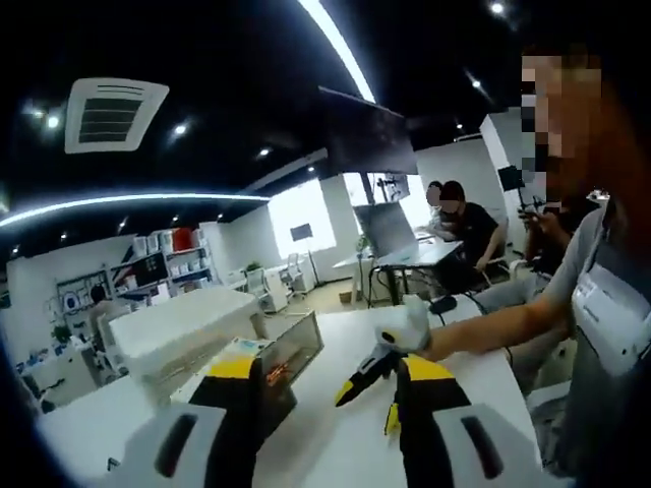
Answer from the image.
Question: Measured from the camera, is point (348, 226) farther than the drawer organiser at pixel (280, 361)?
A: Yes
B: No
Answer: A

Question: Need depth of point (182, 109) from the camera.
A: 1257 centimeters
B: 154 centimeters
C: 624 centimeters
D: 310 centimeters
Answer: B

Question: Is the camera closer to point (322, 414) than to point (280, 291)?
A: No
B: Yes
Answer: B

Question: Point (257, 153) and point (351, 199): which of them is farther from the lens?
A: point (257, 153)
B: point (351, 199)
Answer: B

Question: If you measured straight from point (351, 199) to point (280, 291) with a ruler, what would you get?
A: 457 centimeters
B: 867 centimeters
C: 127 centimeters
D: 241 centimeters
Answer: D

